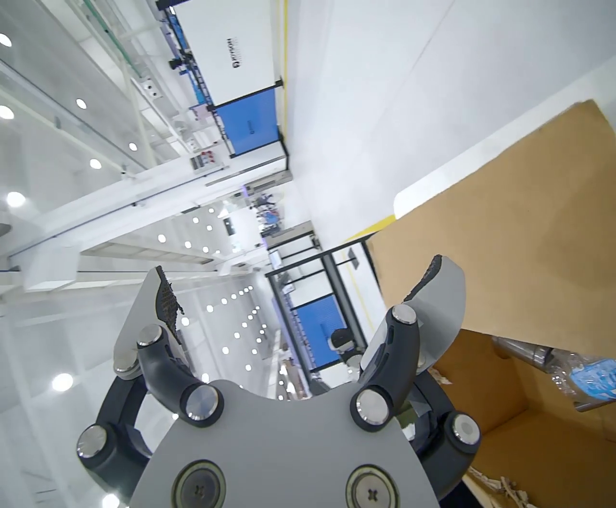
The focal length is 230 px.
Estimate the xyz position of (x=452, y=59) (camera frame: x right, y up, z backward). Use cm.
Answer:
(66.9, 77.9, -84.5)

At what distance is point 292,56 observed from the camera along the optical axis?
8.044 feet

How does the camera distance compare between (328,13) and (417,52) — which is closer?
(417,52)

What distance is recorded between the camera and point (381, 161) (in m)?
1.72

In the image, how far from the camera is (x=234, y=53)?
2633 mm

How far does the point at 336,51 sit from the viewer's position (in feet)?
5.28

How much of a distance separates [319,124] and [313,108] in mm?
196

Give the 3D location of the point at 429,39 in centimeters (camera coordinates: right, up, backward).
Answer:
(60.8, 90.9, -89.4)

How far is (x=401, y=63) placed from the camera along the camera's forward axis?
3.610 ft

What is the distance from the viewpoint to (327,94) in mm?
2077

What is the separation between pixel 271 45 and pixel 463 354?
3592mm

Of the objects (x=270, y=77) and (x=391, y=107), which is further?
(x=270, y=77)

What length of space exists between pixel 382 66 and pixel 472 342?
1.51 metres

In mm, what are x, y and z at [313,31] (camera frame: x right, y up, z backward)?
(209, 1796, -1782)

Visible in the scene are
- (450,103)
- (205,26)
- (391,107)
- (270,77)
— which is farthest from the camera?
(270,77)

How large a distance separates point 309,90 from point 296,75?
0.34 m

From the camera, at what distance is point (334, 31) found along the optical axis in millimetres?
1509

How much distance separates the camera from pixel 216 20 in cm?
220.7

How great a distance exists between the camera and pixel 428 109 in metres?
1.08

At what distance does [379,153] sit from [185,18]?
7.518ft

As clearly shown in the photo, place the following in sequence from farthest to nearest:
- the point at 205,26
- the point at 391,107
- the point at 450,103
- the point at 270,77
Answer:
the point at 270,77 > the point at 205,26 > the point at 391,107 > the point at 450,103

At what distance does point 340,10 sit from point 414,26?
69.3 centimetres

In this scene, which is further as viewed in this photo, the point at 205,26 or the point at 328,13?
the point at 205,26
